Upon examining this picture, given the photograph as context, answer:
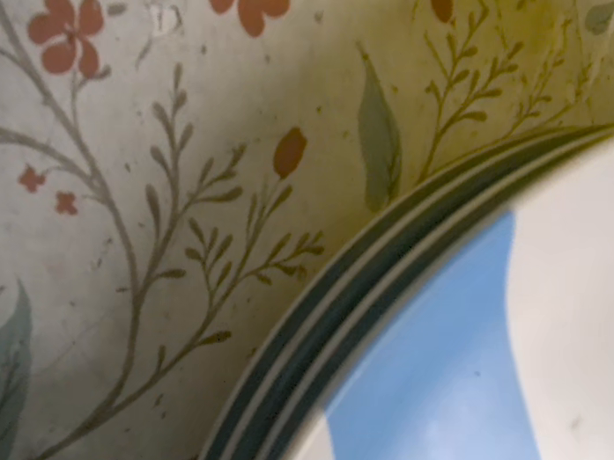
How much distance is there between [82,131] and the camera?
0.329 ft

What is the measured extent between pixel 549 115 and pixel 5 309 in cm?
14.2

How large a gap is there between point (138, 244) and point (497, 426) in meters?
0.069

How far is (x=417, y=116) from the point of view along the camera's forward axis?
5.72 inches

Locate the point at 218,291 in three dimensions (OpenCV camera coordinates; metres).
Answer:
(-0.018, 0.012, 0.118)

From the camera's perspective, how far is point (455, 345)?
93mm

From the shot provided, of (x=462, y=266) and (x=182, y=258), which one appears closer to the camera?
(x=462, y=266)

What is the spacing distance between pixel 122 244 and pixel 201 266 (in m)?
0.017

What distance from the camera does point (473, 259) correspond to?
3.50 inches

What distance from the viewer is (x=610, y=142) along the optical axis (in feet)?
0.310

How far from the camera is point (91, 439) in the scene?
0.104m

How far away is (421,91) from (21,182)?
3.52 inches

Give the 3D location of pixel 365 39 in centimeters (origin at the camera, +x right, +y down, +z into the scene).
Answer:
(1.1, -3.6, 13.4)

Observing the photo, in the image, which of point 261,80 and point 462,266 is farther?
point 261,80

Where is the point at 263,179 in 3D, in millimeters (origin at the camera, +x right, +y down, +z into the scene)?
(-9, -9, 122)

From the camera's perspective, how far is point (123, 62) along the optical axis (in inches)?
4.10

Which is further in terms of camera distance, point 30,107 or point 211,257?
point 211,257

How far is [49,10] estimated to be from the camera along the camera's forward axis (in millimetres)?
96

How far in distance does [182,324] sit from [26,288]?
0.031 meters

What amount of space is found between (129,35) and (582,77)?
0.411 feet

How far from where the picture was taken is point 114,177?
0.104 m
